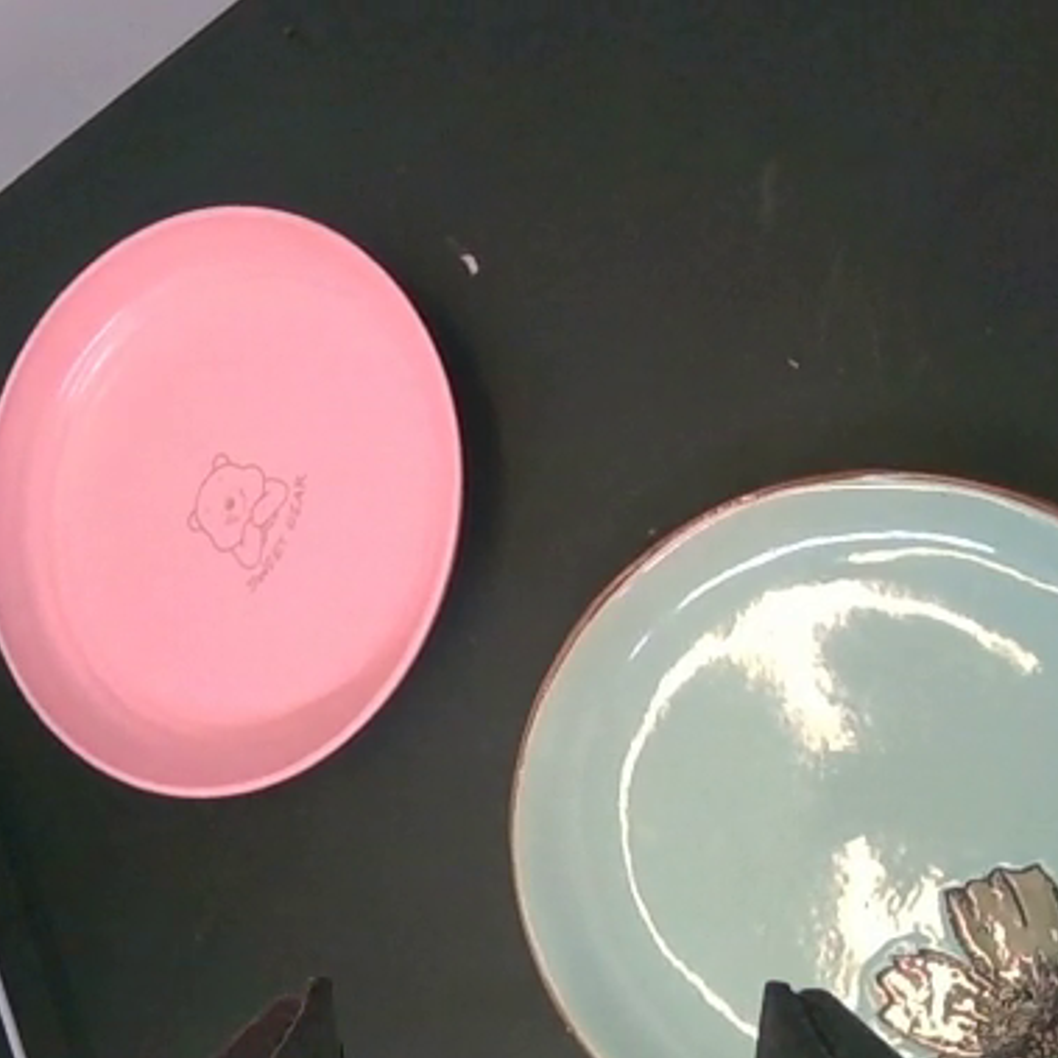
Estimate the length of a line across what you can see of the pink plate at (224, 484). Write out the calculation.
True size ≈ 19.8 cm
Edge pixels: (219, 210), (219, 794)
Size in pixels = 794 - 210 = 584 px
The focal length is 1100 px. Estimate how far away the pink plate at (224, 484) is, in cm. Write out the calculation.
Distance = focal length * true size / size in pixels = 1100 * 19.8 / 584 = 37.3 cm
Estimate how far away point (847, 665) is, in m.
0.305
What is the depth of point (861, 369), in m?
0.314
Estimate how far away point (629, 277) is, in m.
0.342
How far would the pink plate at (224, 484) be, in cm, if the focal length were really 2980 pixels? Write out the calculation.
Distance = focal length * true size / size in pixels = 2980 * 19.8 / 584 = 101.0 cm
